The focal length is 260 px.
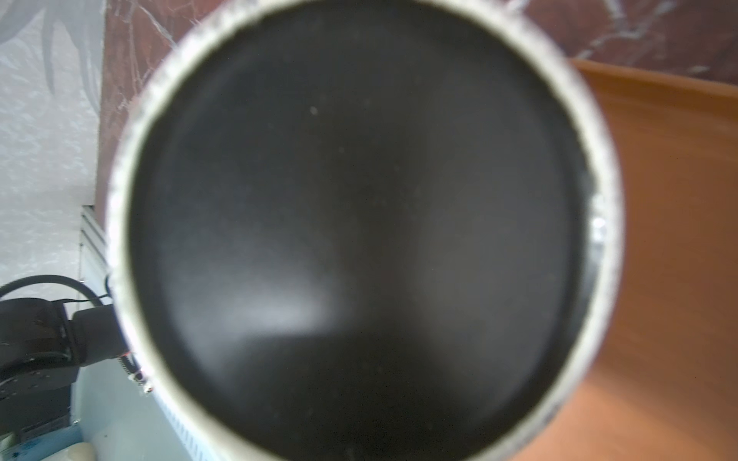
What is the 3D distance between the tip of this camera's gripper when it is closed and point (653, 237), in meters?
0.125

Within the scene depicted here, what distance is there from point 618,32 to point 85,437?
38.82 inches

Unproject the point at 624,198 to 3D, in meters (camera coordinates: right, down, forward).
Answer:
(0.107, -0.013, 0.104)

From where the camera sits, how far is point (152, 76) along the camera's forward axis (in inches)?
12.90

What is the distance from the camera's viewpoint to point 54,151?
455 mm

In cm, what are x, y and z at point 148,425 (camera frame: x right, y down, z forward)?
(-30.5, 26.1, 37.5)

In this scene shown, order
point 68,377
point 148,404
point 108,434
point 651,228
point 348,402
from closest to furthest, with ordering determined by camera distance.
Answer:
point 348,402 → point 651,228 → point 68,377 → point 148,404 → point 108,434

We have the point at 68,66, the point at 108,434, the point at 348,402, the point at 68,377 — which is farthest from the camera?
the point at 108,434

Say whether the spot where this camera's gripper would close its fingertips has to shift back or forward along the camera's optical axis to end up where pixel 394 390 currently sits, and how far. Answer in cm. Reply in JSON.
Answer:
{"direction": "back", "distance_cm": 2.2}

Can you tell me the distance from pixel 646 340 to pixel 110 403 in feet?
2.354

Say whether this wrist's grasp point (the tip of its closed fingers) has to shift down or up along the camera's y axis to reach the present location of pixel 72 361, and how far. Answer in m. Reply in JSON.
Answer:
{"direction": "down", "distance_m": 0.081}

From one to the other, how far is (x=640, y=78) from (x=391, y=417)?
14.0 cm

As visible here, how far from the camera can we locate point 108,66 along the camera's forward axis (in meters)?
0.404

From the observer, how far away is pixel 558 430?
118 millimetres

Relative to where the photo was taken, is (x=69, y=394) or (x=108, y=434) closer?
(x=108, y=434)

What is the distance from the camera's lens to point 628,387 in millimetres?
105

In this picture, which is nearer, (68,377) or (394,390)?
(394,390)

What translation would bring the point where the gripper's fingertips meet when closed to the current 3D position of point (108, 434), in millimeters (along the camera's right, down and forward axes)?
(-467, 303, 389)

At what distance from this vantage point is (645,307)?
0.335ft

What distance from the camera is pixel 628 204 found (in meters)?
0.104

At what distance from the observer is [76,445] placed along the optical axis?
0.528 metres

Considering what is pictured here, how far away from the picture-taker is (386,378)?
0.239 ft

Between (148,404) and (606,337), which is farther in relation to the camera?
(148,404)

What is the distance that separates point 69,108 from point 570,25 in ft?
2.281

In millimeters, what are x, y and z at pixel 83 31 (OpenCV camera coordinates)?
(-459, -315, 432)

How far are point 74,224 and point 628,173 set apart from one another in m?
0.782
